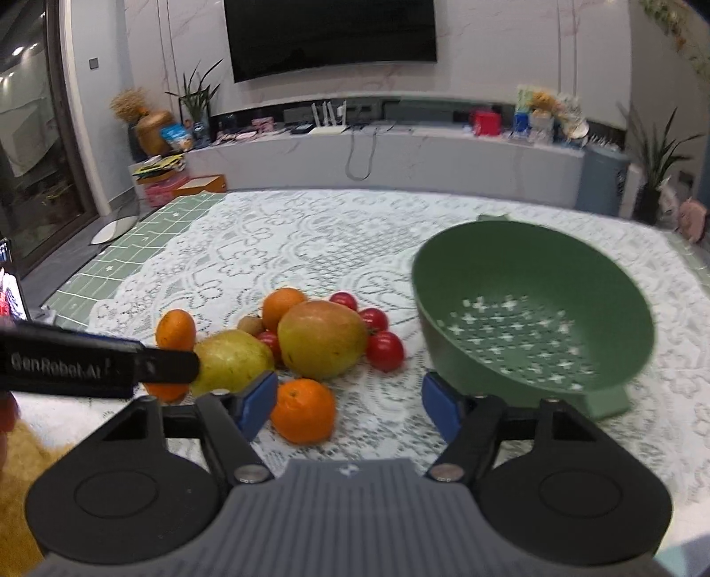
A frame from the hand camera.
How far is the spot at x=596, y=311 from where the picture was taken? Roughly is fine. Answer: 25 centimeters.
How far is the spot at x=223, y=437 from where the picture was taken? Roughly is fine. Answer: 7 centimeters.
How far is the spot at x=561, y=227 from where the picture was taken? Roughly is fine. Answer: 46 centimeters.
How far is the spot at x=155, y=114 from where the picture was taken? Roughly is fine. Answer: 185 centimeters.
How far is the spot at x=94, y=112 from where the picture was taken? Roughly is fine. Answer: 175 centimeters.
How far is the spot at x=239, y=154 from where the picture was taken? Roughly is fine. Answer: 184 centimeters.
